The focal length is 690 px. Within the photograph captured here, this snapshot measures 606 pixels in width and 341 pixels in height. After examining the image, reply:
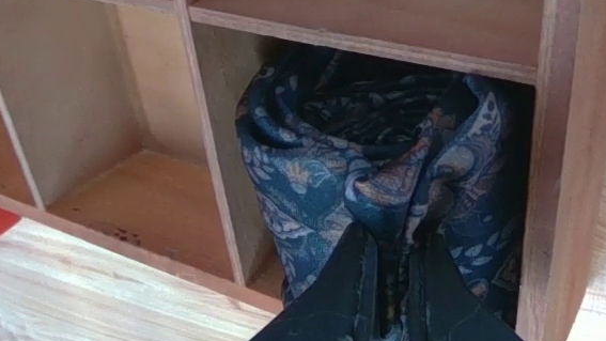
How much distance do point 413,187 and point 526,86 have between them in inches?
1.30

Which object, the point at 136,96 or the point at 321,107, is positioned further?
the point at 136,96

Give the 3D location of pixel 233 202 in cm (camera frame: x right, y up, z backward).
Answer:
(-1.8, -0.9, -18.9)

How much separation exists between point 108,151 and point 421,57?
156 millimetres

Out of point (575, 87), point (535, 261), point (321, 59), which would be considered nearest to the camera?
point (575, 87)

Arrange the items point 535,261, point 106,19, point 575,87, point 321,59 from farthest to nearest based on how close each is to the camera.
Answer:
point 106,19 > point 321,59 > point 535,261 > point 575,87

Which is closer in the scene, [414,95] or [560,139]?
[560,139]

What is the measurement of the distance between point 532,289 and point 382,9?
69 mm

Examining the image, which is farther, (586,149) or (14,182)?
(14,182)

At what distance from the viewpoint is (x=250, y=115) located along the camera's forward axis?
158 mm

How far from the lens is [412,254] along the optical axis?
0.402ft

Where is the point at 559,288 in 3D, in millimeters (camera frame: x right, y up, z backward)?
(57, -26, -147)

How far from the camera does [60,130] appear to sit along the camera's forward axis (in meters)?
0.240

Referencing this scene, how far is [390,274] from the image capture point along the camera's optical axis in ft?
0.370

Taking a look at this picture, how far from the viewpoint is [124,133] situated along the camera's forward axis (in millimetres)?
262

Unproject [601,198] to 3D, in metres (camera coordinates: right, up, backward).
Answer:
(0.079, -0.007, -0.175)

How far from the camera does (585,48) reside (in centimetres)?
11.4

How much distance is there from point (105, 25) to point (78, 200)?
6.0 cm

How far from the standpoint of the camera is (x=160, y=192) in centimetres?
24.8

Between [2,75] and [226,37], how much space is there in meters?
0.086

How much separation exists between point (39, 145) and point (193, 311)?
0.397ft

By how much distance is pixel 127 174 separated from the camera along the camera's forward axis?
258 mm

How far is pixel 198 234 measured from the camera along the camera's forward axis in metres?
0.226
